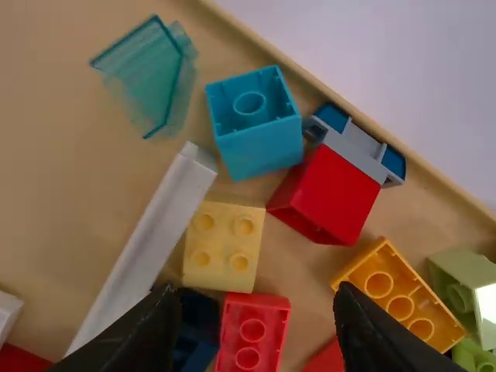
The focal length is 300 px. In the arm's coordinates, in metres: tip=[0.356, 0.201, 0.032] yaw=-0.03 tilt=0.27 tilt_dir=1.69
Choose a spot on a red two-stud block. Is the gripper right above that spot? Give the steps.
Red two-stud block: pixel (252, 333)
Going straight down, the gripper lands at: (259, 252)
Gap right in the image ≈ -0.004 m
Gap up in the image ≈ -0.046 m
Image right, in the arm's axes = (cos(yaw), sin(yaw)) = (cos(-0.03), sin(-0.03)) = (1.000, -0.030)
Image up, in the arm's axes = (-sin(yaw), cos(yaw)) = (0.030, 1.000)
Move = gap right × image right + gap up × image up = -0.004 × (1.000, -0.030) + (-0.046) × (0.030, 1.000) = (-0.005, -0.046) m
Target = tip + move = (0.356, 0.201) + (-0.005, -0.046) = (0.351, 0.155) m
Length of the move = √((-0.005)² + (-0.046)²) = 0.046 m
Lined up (within 0.02 m)? 0.046 ≥ 0.02, so no
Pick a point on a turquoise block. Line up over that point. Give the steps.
Turquoise block: pixel (260, 148)
Going straight down, the gripper lands at: (259, 252)
Gap right in the image ≈ 0.001 m
Gap up in the image ≈ 0.045 m
Image right, in the arm's axes = (cos(yaw), sin(yaw)) = (cos(-0.03), sin(-0.03)) = (1.000, -0.030)
Image up, in the arm's axes = (-sin(yaw), cos(yaw)) = (0.030, 1.000)
Move = gap right × image right + gap up × image up = 0.001 × (1.000, -0.030) + 0.045 × (0.030, 1.000) = (0.002, 0.045) m
Target = tip + move = (0.356, 0.201) + (0.002, 0.045) = (0.358, 0.246) m
Length of the move = √(0.002² + 0.045²) = 0.045 m
Lined up before moving (within 0.02 m)? 0.045 ≥ 0.02, so no
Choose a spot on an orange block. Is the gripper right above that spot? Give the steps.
Orange block: pixel (397, 294)
Going straight down, the gripper lands at: (259, 252)
Gap right in the image ≈ 0.063 m
Gap up in the image ≈ -0.022 m
Image right, in the arm's axes = (cos(yaw), sin(yaw)) = (cos(-0.03), sin(-0.03)) = (1.000, -0.030)
Image up, in the arm's axes = (-sin(yaw), cos(yaw)) = (0.030, 1.000)
Move = gap right × image right + gap up × image up = 0.063 × (1.000, -0.030) + (-0.022) × (0.030, 1.000) = (0.062, -0.024) m
Target = tip + move = (0.356, 0.201) + (0.062, -0.024) = (0.418, 0.177) m
Length of the move = √(0.062² + (-0.024)²) = 0.066 m
Lined up (within 0.02 m)? 0.066 ≥ 0.02, so no
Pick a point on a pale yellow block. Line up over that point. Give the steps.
Pale yellow block: pixel (223, 246)
Going straight down, the gripper lands at: (259, 252)
Gap right in the image ≈ -0.016 m
Gap up in the image ≈ 0.003 m
Image right, in the arm's axes = (cos(yaw), sin(yaw)) = (cos(-0.03), sin(-0.03)) = (1.000, -0.030)
Image up, in the arm's axes = (-sin(yaw), cos(yaw)) = (0.030, 1.000)
Move = gap right × image right + gap up × image up = -0.016 × (1.000, -0.030) + 0.003 × (0.030, 1.000) = (-0.016, 0.003) m
Target = tip + move = (0.356, 0.201) + (-0.016, 0.003) = (0.340, 0.204) m
Length of the move = √((-0.016)² + 0.003²) = 0.016 m
Lined up before moving (within 0.02 m)? 0.016 < 0.02, so yes
